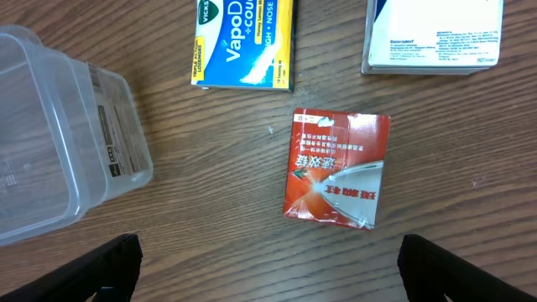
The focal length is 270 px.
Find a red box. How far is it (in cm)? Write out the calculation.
Position in the image: (338, 138)
Edges: (330, 222), (342, 112)
Span in pixels = √((342 - 330)² + (222 - 112)²) = 111 px
Real span ≈ 8.4 cm
Depth = focal length × real span / span in pixels = 270 × 8.4 / 111 = 20.4 cm
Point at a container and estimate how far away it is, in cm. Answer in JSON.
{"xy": [75, 159], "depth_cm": 17.0}
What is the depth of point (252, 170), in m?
0.248
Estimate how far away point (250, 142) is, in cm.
24.6
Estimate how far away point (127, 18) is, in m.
0.261
